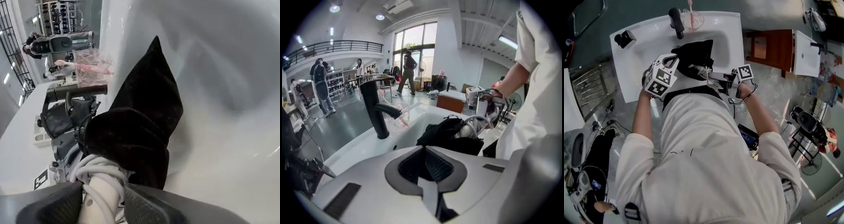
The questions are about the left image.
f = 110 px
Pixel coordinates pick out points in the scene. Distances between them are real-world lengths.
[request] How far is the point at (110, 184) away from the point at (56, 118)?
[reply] 1.307 m
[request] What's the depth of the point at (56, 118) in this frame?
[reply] 1.021 m
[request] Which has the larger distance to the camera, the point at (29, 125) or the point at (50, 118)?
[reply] the point at (29, 125)
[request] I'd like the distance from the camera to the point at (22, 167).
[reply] 1.464 m
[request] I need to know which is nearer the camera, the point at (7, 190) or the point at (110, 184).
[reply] the point at (110, 184)
